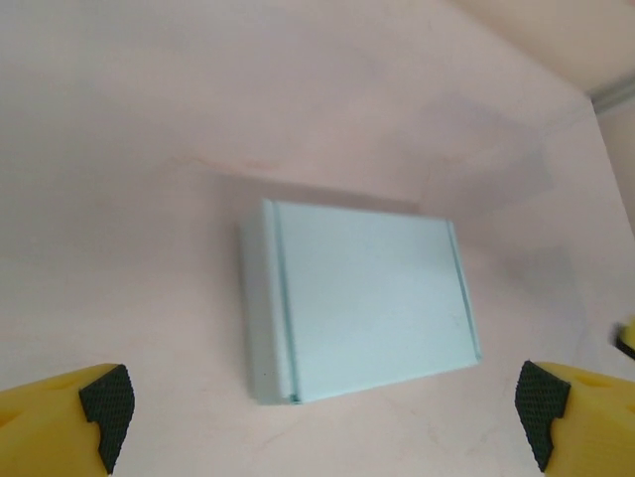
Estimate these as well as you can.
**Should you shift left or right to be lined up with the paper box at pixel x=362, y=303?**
right

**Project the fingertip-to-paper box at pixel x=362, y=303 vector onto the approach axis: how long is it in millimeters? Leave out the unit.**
112

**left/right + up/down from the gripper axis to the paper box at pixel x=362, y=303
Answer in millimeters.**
right 22, down 56

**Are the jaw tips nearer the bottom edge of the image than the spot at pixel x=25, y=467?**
no

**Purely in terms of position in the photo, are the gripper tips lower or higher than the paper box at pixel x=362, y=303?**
lower

